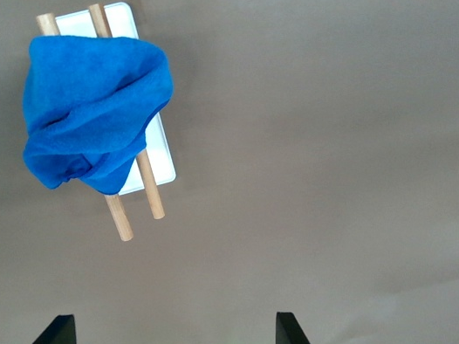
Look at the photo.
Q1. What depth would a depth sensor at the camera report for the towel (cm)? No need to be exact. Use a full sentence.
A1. The camera sees the towel at a depth of 28 centimeters.

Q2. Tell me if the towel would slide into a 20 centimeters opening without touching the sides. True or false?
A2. True.

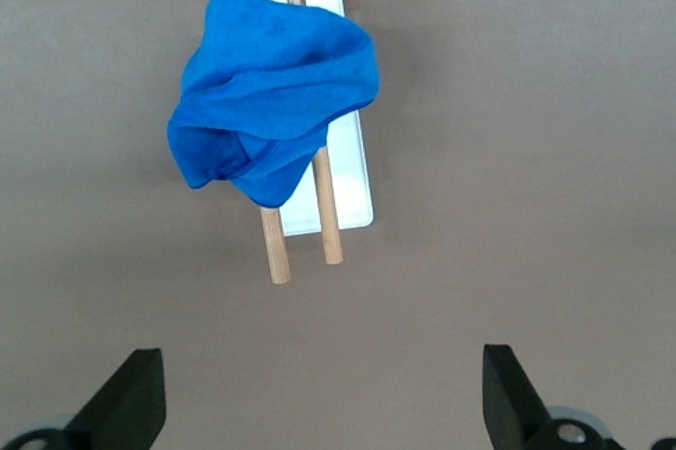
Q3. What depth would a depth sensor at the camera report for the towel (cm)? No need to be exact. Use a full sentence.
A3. The camera sees the towel at a depth of 37 centimeters.

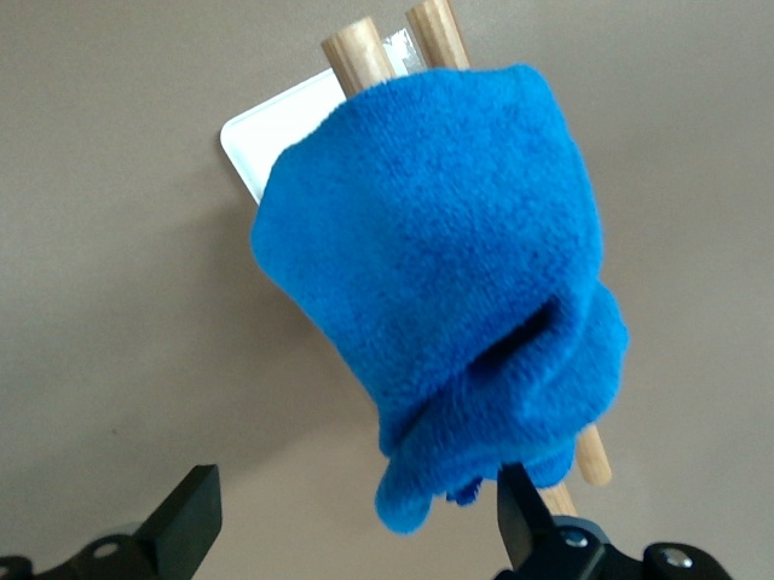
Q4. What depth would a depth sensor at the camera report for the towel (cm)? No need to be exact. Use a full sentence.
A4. The camera sees the towel at a depth of 11 centimeters.

